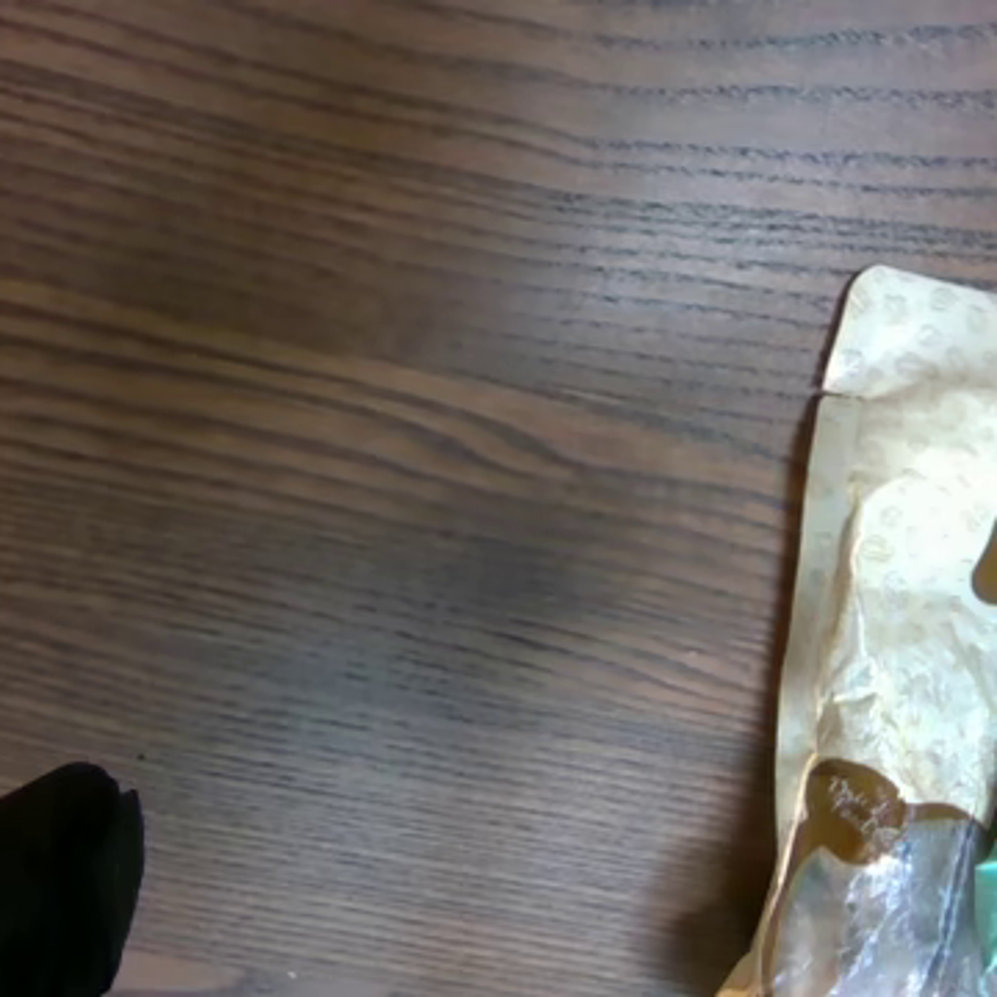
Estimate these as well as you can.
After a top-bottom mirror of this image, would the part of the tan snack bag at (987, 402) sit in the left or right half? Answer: right
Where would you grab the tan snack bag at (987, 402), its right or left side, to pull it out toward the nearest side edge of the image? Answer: right
